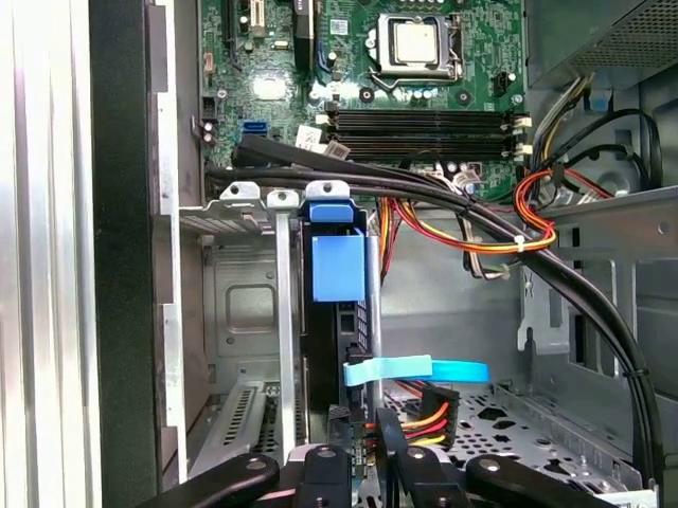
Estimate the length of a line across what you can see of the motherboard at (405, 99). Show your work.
Physical span ≈ 24.5 cm
Edges: (201, 99), (522, 99)
Apparent span = 522 − 201 = 321 px
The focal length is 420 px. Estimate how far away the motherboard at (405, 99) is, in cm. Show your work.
Distance from the camera = focal length × physical span / apparent span = 420 × 24.5 / 321 = 32.1 cm
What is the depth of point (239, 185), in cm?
16.4
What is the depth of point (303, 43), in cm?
24.8
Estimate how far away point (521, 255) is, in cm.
24.7
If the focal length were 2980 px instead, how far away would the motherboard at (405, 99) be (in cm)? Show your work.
Distance from the camera = focal length × physical span / apparent span = 2980 × 24.5 / 321 = 227.4 cm
